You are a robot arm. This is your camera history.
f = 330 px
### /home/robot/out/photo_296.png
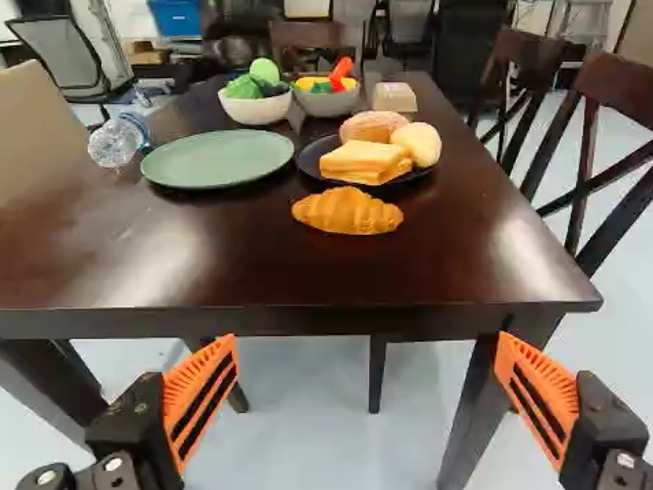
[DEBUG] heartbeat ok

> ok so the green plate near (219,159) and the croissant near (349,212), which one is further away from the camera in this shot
The green plate
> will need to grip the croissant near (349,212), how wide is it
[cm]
5.9 centimetres
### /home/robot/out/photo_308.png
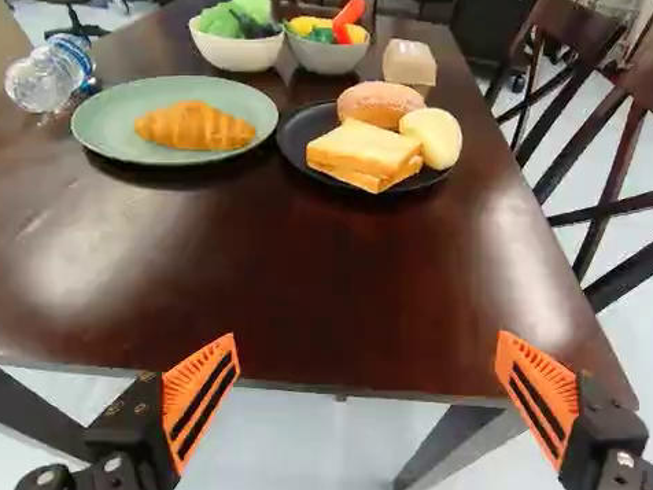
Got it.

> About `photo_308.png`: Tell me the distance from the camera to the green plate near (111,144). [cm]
39.2 centimetres
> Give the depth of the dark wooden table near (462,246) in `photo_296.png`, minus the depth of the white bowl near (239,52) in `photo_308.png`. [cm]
-16.7 centimetres
